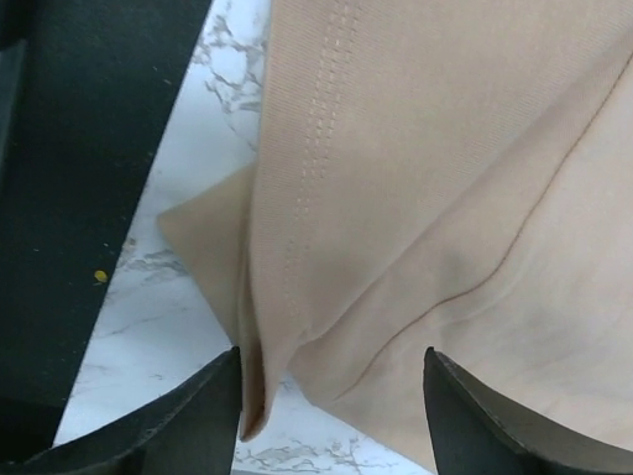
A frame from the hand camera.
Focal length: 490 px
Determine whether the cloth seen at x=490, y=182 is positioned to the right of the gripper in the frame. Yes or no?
Yes

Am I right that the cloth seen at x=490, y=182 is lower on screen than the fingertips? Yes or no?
No

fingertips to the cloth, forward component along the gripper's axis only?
48 millimetres

